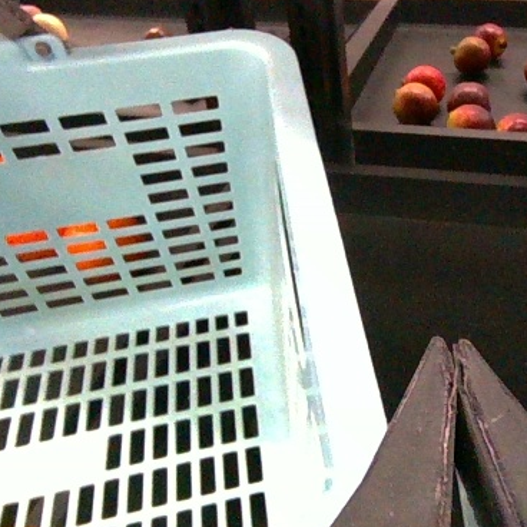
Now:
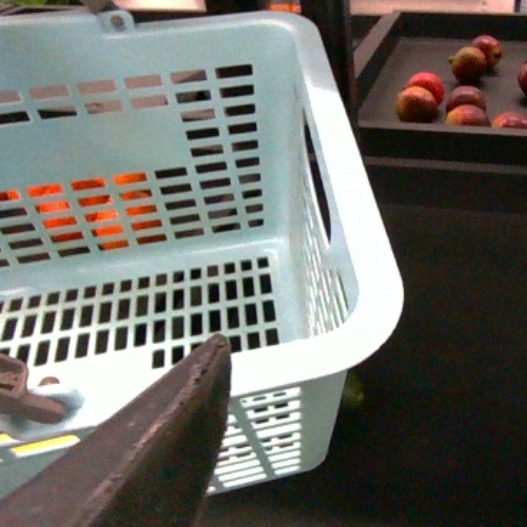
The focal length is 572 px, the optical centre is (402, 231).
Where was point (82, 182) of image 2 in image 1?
[18, 236]
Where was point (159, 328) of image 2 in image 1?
[117, 405]
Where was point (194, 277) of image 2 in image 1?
[160, 337]
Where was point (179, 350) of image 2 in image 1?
[140, 434]
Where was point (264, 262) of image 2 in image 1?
[242, 319]
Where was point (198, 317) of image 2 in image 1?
[163, 390]
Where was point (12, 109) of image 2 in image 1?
out of view
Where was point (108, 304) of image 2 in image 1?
[58, 374]
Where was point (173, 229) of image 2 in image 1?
[135, 283]
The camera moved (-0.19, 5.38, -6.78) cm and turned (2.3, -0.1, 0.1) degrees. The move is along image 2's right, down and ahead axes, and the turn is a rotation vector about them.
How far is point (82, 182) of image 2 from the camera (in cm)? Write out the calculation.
Match in image 1: (18, 236)
Lens distortion: small
Without the rotation = (18, 236) rotated by (-2.3, 0.1, -0.1) degrees = (19, 260)
Shift in y = 260 − 182 = 78 px
Pixels from centre = 260 − 231 = 29 px
Depth = (focal length × move down − pixels from centre × move ahead) ÷ shift = (572 × 5.38 − 29 × (-6.78)) ÷ 78 = (3077.36 − (-196.62)) ÷ 78 = 3273.98 ÷ 78 = 42.0 cm
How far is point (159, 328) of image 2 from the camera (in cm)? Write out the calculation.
Match in image 1: (117, 405)
Lens distortion: small
Without the rotation = (117, 405) rotated by (-2.3, 0.1, -0.1) degrees = (115, 431)
Shift in y = 431 − 328 = 103 px
Pixels from centre = 431 − 231 = 200 px
Depth = (focal length × move down − pixels from centre × move ahead) ÷ shift = (572 × 5.38 − 200 × (-6.78)) ÷ 103 = (3077.36 − (-1356)) ÷ 103 = 4433.36 ÷ 103 = 43.0 cm
